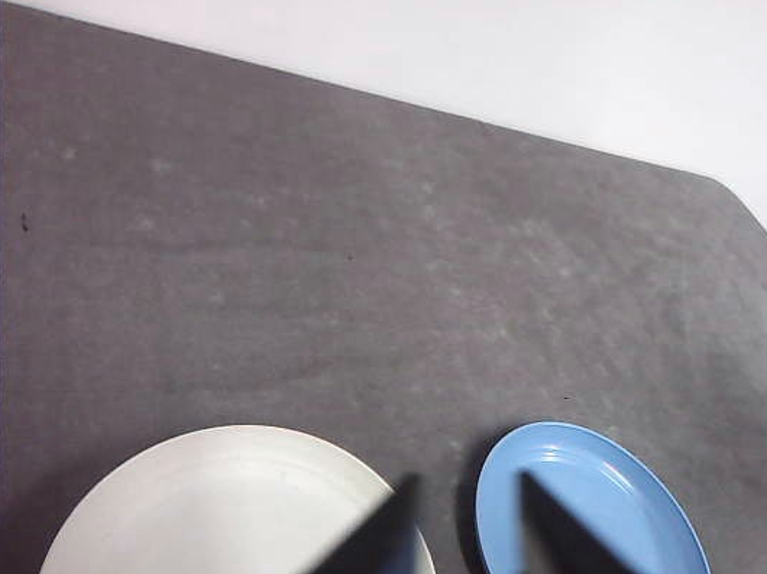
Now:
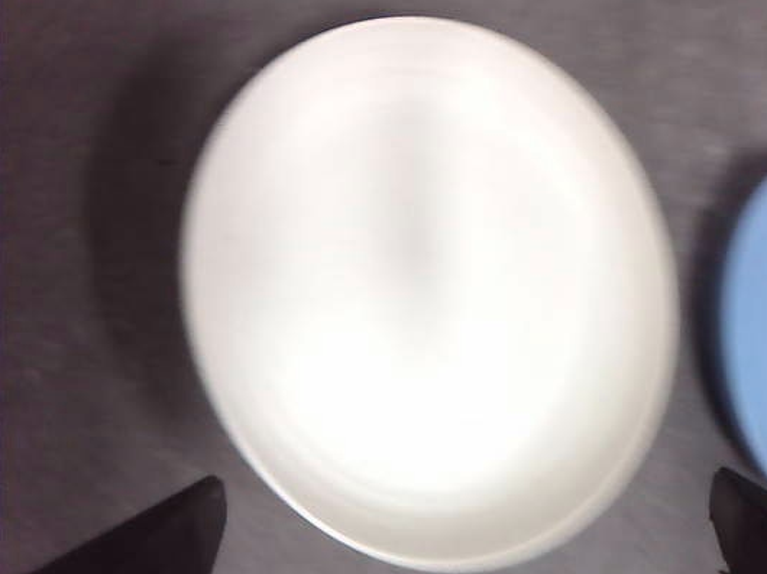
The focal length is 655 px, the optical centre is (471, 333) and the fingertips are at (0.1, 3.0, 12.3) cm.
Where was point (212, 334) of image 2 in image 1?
out of view
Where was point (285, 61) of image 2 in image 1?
[95, 490]
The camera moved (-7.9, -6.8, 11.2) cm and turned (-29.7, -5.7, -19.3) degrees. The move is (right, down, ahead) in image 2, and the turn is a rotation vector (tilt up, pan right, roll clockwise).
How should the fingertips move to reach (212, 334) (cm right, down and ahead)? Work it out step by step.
In image 1: out of view, so can't triangulate
Depth by eye: about 21.1 cm
Right of the camera = (x - centre x) * depth / focal length = (212 - 471) * 21.1 / 655 = -8.3 cm
Down from the camera = (y - centre y) * depth / focal length = (334 - 333) * 21.1 / 655 = 0.0 cm
Offset = (right, down, depth) - fingertips = (-8.3, 0.0, 21.1) - (0.1, 3.0, 12.3) = (-8.4, -3.0, 8.8) cm
Would closing now pinch that exact spot? no
